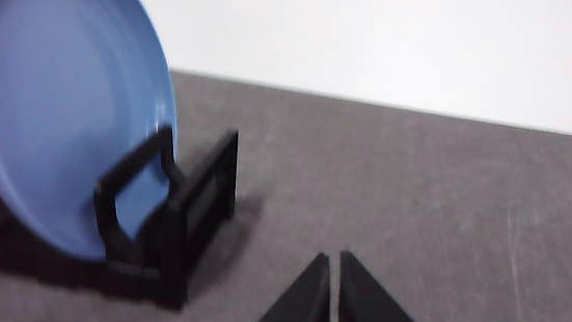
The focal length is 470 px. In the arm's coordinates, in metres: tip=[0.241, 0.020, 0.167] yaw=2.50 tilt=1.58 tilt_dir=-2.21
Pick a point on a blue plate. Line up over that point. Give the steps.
Blue plate: pixel (69, 86)
Spot straight below the gripper: below the image
Error right in the image ~ -0.177 m
Error up in the image ~ 0.207 m
Image right, in the arm's axes = (cos(yaw), sin(yaw)) = (cos(2.50), sin(2.50)) = (-0.801, 0.598)
Image up, in the arm's axes = (-sin(yaw), cos(yaw)) = (-0.598, -0.801)
Move = error right * image right + error up * image up = -0.177 * (-0.801, 0.598) + 0.207 * (-0.598, -0.801) = (0.018, -0.272) m
New position = tip + move = (0.241, 0.020) + (0.018, -0.272) = (0.259, -0.252) m
Length of the move = sqrt(0.018**2 + (-0.272)**2) = 0.273 m
Lined up to begin with (within 0.02 m)? 0.273 >= 0.02, so no
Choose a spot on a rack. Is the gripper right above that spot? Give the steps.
Rack: pixel (178, 210)
Spot straight below the gripper: below the image
Error right in the image ~ -0.086 m
Error up in the image ~ 0.140 m
Image right, in the arm's axes = (cos(yaw), sin(yaw)) = (cos(2.50), sin(2.50)) = (-0.801, 0.598)
Image up, in the arm's axes = (-sin(yaw), cos(yaw)) = (-0.598, -0.801)
Move = error right * image right + error up * image up = -0.086 * (-0.801, 0.598) + 0.140 * (-0.598, -0.801) = (-0.015, -0.164) m
New position = tip + move = (0.241, 0.020) + (-0.015, -0.164) = (0.226, -0.144) m
Length of the move = sqrt((-0.015)**2 + (-0.164)**2) = 0.165 m
Lined up (within 0.02 m)? 0.165 >= 0.02, so no
